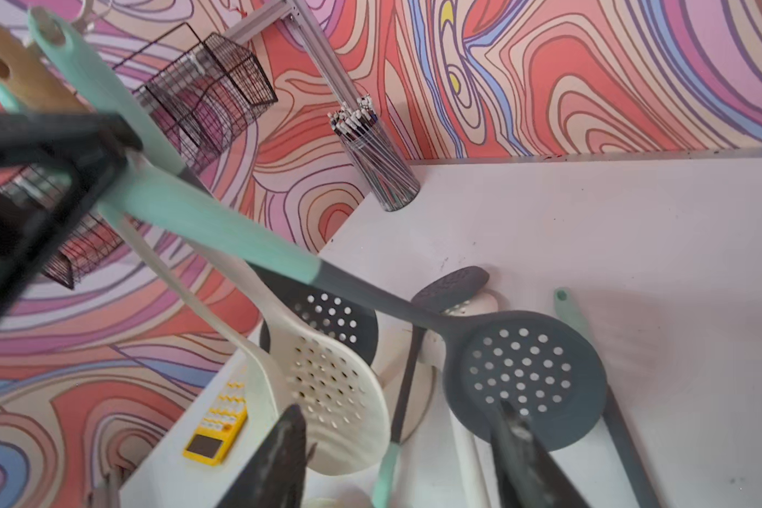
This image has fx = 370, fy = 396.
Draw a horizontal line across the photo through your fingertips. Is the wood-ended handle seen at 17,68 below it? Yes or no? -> no
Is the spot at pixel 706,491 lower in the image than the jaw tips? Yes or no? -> yes
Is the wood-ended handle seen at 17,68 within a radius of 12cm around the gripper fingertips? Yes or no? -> no
